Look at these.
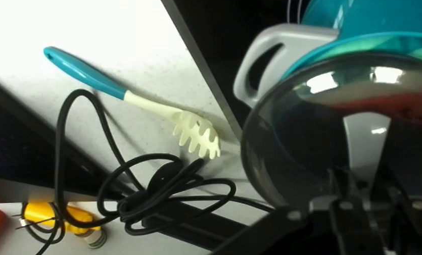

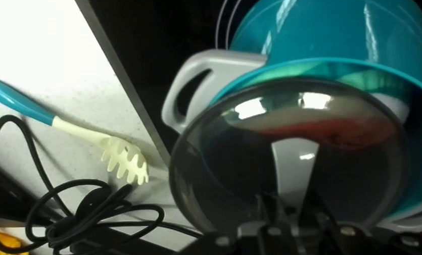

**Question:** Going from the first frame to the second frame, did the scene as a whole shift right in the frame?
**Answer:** no

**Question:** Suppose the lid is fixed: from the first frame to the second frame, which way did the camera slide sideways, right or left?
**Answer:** right

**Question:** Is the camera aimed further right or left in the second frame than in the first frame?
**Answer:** right

